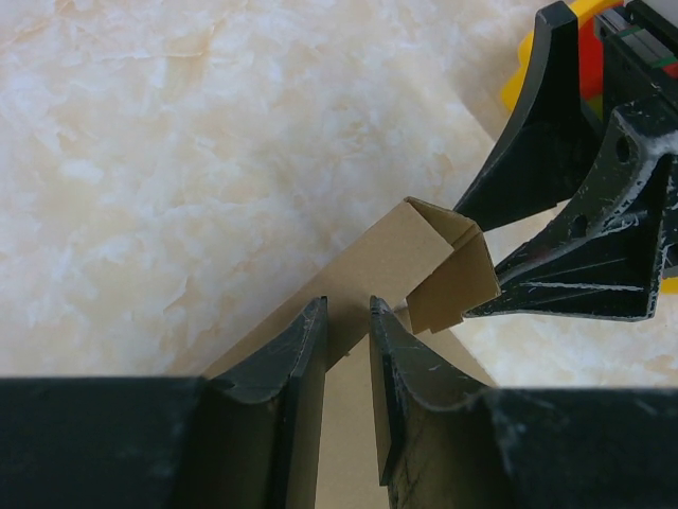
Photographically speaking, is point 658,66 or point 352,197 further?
point 352,197

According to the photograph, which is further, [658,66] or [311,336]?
[658,66]

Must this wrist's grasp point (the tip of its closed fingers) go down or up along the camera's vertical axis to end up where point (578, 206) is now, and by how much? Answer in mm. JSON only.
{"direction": "up", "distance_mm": 37}

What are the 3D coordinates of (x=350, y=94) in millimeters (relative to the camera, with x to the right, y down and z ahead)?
(4, -126, 324)

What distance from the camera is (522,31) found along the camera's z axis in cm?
37.4

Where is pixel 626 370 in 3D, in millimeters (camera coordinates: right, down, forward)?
(223, 91, 324)

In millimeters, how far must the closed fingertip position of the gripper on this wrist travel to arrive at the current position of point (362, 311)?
8

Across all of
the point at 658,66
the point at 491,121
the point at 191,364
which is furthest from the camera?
the point at 491,121

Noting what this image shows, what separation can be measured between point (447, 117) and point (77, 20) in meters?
0.284

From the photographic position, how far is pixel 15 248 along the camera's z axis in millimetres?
254

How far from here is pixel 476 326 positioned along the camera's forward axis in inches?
12.04

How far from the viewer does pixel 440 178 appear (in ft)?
1.067

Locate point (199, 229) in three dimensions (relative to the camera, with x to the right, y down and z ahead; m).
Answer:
(-0.098, -0.017, 0.279)

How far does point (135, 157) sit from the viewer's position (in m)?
0.280

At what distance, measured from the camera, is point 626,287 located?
0.169 meters

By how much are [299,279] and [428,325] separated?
0.347 feet

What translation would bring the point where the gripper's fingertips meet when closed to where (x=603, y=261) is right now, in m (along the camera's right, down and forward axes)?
(0.107, -0.017, 0.021)

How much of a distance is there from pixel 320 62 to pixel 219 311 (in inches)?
8.10

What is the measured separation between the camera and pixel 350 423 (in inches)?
10.74

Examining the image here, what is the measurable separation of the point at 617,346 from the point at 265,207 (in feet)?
0.968

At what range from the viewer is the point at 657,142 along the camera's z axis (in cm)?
11.5

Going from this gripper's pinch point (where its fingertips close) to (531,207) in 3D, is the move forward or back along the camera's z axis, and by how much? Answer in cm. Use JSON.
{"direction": "forward", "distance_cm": 7.7}

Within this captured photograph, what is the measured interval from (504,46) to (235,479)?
1.362ft

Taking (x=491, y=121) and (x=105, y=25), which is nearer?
(x=105, y=25)

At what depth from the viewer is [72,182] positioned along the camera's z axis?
0.268 meters

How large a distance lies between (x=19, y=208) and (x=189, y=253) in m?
0.108

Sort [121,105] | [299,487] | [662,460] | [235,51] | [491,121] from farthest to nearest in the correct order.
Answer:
[491,121]
[235,51]
[121,105]
[299,487]
[662,460]
